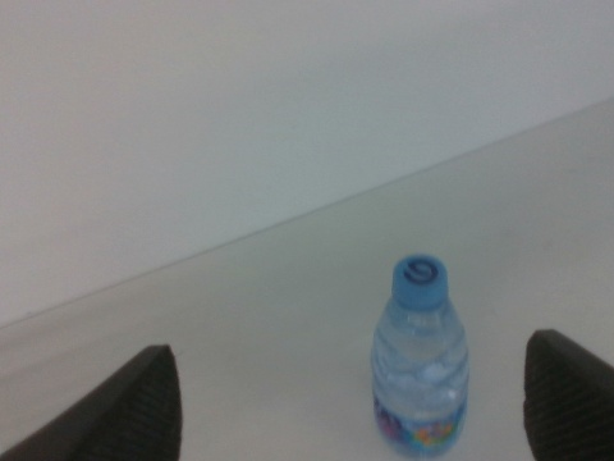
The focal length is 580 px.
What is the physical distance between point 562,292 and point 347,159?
9.96 inches

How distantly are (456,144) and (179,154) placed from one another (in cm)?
32.0

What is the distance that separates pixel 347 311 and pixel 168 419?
0.430 meters

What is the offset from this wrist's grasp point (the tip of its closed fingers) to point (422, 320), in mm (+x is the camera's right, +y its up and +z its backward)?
(60, -24, -230)

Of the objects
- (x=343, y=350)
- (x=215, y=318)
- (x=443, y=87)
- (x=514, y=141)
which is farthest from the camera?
(x=514, y=141)

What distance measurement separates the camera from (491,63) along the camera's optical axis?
62.3 cm

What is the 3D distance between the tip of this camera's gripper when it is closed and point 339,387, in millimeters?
369

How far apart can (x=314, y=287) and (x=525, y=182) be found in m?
0.270

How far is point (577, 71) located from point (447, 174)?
20.1 centimetres

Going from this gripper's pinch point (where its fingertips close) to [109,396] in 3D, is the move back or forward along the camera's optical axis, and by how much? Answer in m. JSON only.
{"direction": "back", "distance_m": 0.025}

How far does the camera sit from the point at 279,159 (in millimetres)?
586

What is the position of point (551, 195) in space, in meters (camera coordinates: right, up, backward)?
(0.264, 0.038, -0.614)

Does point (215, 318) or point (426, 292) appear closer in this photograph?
point (426, 292)

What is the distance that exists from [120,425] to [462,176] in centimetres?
61.6

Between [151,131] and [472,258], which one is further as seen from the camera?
[472,258]

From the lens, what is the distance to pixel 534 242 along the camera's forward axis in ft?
1.851

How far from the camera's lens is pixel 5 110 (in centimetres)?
46.5

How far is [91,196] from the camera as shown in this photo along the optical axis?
1.750ft

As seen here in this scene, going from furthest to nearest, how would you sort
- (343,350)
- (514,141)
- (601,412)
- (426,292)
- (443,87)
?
(514,141) > (443,87) > (343,350) > (426,292) > (601,412)

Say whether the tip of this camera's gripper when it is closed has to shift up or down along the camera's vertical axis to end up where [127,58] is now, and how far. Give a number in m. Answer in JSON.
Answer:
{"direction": "up", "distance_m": 0.170}

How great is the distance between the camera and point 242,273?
0.592 meters

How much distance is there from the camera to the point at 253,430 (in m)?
0.456

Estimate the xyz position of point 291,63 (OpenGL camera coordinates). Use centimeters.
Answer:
(-1.4, 15.3, -53.2)

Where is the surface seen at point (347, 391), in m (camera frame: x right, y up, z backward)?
(0.033, -0.131, -0.470)

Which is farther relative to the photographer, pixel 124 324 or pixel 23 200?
pixel 124 324

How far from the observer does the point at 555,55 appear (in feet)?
2.127

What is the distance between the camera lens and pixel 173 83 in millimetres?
502
